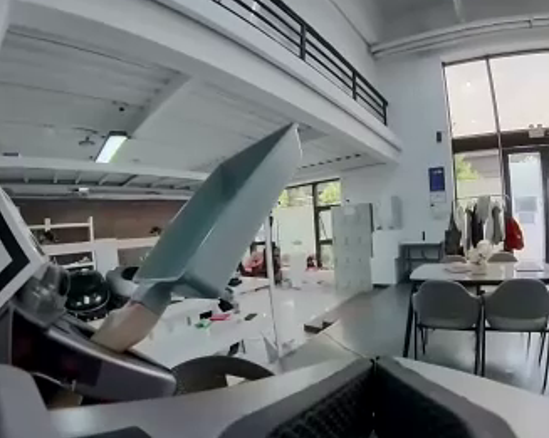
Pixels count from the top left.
### Nearer to camera: the spot at pixel (x=452, y=282), or the spot at pixel (x=489, y=22)? Answer in a sentence.
Comparing the spot at pixel (x=452, y=282) with the spot at pixel (x=489, y=22), the nearer to the camera is the spot at pixel (x=452, y=282).

### Find the real distance, not the image one, between the spot at pixel (x=452, y=282) and the spot at pixel (x=350, y=135). (in m) Answer in a sentence.
The estimated distance from the spot at pixel (x=350, y=135) to the spot at pixel (x=452, y=282) is 2.53 m.

### How far is the spot at pixel (x=348, y=46) from me, looking through this camera? (in m) Answer in a sentence.
The range from the camera to the spot at pixel (x=348, y=46) is 4.08 m.

### Estimate how far from the lens the spot at pixel (x=339, y=10) is. (in m) Answer in a sentence.
From where the picture was taken, the spot at pixel (x=339, y=10) is about 3.87 m away.

### If I'm looking through this camera, how far away is the spot at pixel (x=350, y=135)? (in m) Answer in a sentence.
The distance from the camera to the spot at pixel (x=350, y=135) comes out to 3.23 m.

### Estimate depth: the spot at pixel (x=371, y=32). (in m) Answer in a sentence.
Along the camera's viewing axis, the spot at pixel (x=371, y=32) is 4.35 m out.

### Can you tell how far the spot at pixel (x=386, y=170) is from the camera? (in m) Answer in a sentence.
As far as I can tell, the spot at pixel (x=386, y=170) is 4.68 m from the camera.

### How much distance lies between the spot at pixel (x=371, y=32) and the spot at pixel (x=339, y=10), point to point? (in m) Answer in a sentence.
In the real scene, the spot at pixel (x=371, y=32) and the spot at pixel (x=339, y=10) are separated by 0.94 m, point to point.

